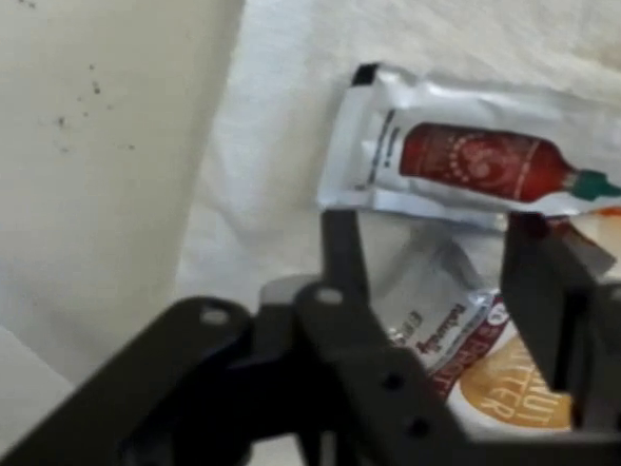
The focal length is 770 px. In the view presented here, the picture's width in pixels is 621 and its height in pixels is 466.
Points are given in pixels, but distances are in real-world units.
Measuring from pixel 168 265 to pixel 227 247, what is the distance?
0.02 metres

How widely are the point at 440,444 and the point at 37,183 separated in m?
0.13

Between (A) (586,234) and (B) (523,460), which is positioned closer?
(B) (523,460)

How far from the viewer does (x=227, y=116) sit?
16.7 centimetres

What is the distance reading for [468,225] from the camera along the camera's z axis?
0.605ft

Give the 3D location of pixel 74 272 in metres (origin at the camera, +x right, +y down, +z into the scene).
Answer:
(-0.063, 0.010, 0.205)

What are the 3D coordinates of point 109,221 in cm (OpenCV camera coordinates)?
(-5.1, -0.3, 19.3)

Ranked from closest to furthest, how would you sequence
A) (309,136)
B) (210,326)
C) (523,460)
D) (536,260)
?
(523,460) < (210,326) < (536,260) < (309,136)

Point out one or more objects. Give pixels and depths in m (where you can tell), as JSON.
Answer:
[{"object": "white sachet", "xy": [504, 161], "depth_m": 0.173}, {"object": "orange label", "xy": [517, 389]}]

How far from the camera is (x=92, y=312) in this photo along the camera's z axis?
0.705 ft

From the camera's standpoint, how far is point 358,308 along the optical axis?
122 millimetres

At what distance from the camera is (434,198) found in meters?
0.18

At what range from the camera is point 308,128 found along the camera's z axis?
0.17m

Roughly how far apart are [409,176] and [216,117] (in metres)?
0.05

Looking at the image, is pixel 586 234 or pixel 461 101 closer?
pixel 461 101

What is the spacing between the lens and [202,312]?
12.0 cm

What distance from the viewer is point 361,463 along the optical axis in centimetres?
9.4

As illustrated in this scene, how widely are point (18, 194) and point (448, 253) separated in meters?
0.11
